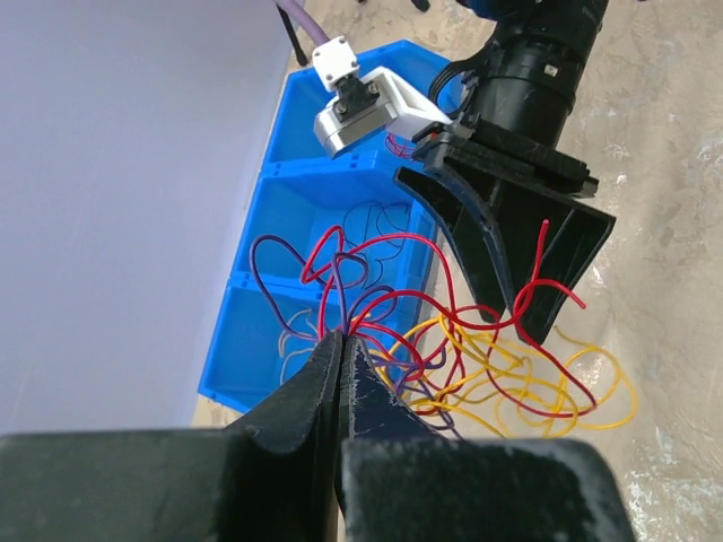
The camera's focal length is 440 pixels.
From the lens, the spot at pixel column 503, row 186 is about 218 millimeters away.
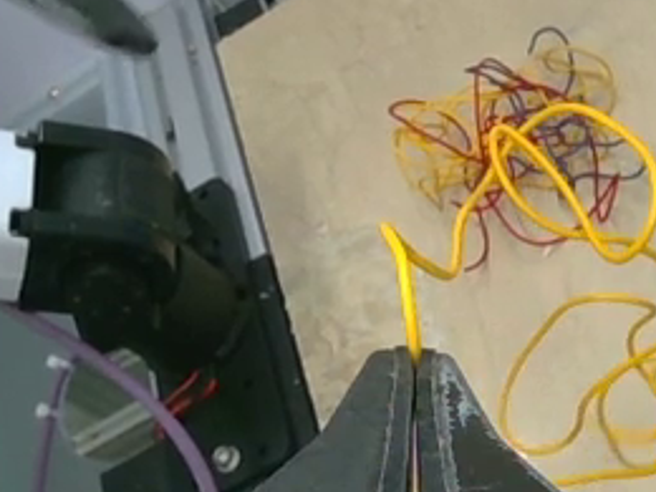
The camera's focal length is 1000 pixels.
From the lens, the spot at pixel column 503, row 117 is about 534 millimeters away.
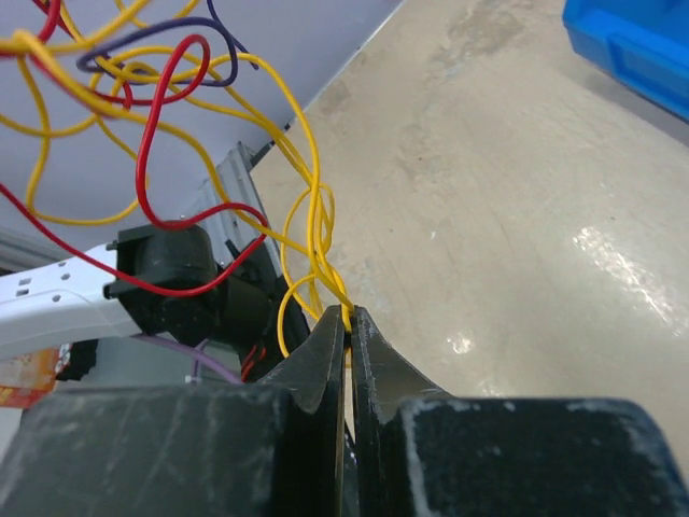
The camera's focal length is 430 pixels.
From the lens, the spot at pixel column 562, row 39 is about 335 millimeters away.
